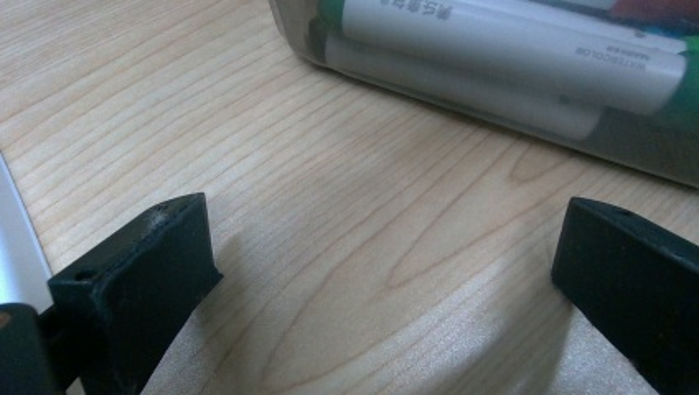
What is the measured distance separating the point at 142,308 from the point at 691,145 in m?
0.134

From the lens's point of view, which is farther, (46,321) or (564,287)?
(564,287)

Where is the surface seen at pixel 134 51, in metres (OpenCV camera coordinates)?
(-0.079, -0.054, 0.131)

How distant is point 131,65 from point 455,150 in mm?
119

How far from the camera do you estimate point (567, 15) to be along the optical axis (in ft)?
0.298

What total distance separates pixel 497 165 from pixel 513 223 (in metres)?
0.019

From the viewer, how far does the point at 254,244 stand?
101mm

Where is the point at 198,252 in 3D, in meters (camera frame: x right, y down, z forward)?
(-0.034, 0.012, 0.080)

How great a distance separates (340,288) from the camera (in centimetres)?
9.6

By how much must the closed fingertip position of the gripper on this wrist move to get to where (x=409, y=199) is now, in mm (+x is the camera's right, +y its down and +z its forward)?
(8, -7, -7)

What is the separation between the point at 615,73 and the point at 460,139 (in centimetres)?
4.3

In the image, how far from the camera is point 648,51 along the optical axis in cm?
8.4

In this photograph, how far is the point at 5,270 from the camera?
3.78 inches

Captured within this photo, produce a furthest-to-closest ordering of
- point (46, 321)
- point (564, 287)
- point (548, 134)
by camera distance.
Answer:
1. point (548, 134)
2. point (564, 287)
3. point (46, 321)

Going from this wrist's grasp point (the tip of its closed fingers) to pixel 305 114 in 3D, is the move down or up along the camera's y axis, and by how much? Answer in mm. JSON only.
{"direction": "up", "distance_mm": 35}

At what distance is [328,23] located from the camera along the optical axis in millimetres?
107

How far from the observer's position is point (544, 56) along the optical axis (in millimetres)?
89

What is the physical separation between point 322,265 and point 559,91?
79mm

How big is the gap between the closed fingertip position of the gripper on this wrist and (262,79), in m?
0.064

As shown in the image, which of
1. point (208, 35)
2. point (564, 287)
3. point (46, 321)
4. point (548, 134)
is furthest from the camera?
point (208, 35)

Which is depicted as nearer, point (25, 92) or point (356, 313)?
point (356, 313)

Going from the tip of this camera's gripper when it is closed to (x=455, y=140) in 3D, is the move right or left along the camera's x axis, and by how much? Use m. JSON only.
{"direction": "right", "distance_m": 0.025}

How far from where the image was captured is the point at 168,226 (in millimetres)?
71

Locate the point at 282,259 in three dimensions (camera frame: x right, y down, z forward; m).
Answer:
(-0.018, 0.017, 0.099)

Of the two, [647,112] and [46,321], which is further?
[647,112]

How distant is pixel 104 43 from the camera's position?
0.133 m
